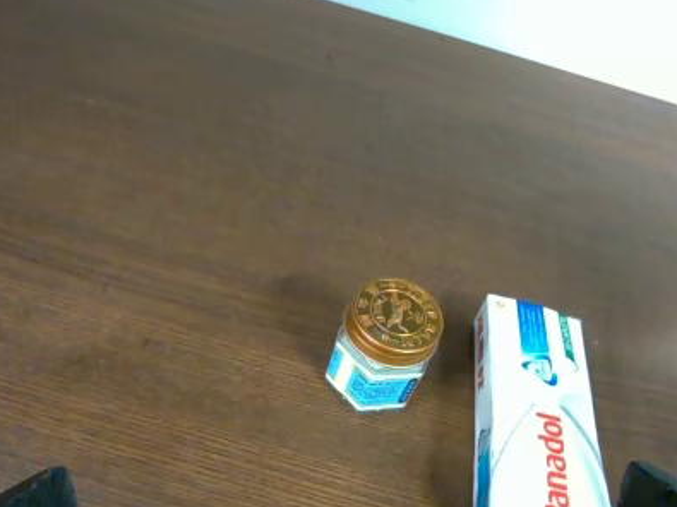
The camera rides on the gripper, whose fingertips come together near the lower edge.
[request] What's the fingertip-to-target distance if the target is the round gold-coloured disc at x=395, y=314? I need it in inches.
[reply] 5.3in
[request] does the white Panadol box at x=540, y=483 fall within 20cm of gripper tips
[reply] yes
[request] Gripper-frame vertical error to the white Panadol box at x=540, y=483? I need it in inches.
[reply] down 3.5in
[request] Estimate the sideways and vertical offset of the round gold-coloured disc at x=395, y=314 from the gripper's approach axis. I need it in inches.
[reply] right 0.7in / down 1.3in
